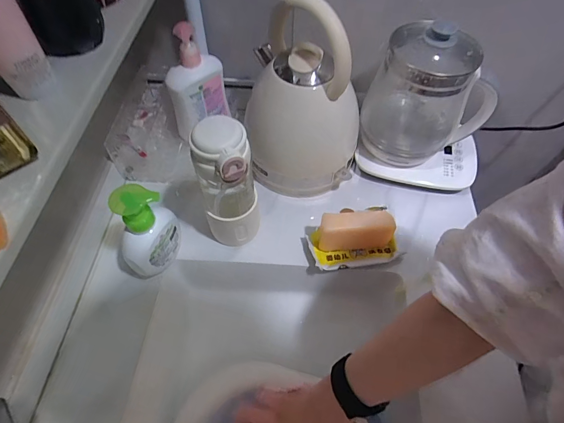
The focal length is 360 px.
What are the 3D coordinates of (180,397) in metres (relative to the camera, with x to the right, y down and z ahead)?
(-0.138, 0.253, 0.483)

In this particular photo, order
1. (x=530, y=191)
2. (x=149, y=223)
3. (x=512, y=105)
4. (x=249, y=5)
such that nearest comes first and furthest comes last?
(x=530, y=191), (x=149, y=223), (x=512, y=105), (x=249, y=5)

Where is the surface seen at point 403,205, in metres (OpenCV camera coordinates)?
(0.217, -0.011, 0.632)

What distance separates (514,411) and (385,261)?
0.745 ft

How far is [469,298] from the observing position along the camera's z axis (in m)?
0.276

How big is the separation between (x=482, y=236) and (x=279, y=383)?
34.6cm

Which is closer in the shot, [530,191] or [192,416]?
[530,191]

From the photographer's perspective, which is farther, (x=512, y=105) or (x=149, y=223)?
(x=512, y=105)

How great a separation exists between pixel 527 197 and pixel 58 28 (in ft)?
1.387

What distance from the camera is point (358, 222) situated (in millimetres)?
494

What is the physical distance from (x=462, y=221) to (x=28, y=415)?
0.694 m

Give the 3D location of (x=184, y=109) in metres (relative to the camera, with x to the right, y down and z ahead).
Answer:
(-0.158, -0.165, 0.576)

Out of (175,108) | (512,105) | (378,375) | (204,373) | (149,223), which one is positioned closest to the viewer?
(378,375)

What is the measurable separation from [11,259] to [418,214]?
58.2cm

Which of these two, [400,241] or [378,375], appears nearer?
[378,375]

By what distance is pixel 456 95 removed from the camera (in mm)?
489

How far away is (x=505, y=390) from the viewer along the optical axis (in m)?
0.427

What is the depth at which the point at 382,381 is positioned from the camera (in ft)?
1.166

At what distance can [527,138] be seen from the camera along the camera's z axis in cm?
76.6

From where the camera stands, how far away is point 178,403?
0.478m

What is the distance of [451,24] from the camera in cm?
46.0

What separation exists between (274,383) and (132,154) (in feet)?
1.394

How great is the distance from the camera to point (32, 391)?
43.1 cm
